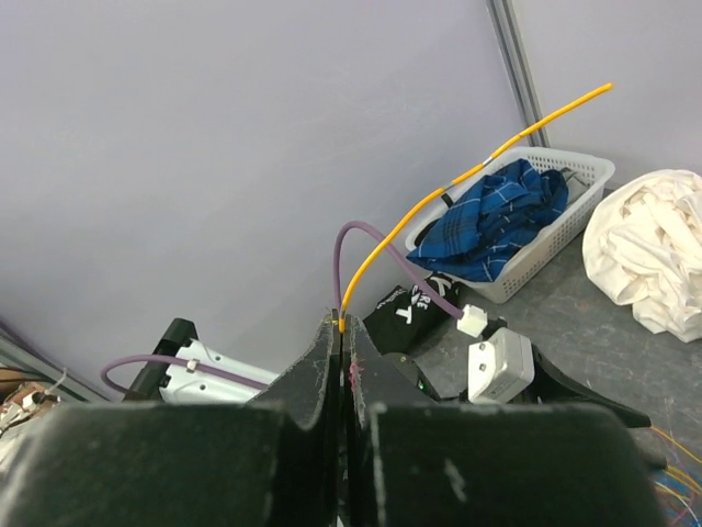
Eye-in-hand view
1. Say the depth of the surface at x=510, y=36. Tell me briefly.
The surface at x=510, y=36 lies at roughly 81.9 centimeters from the camera.
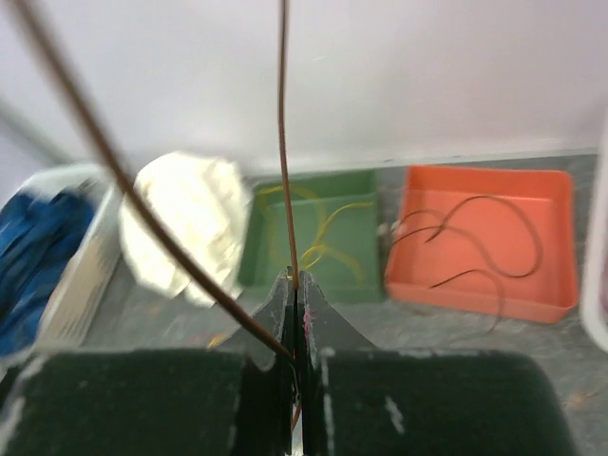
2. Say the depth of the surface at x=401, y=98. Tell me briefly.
The surface at x=401, y=98 lies at roughly 52.8 centimeters from the camera.
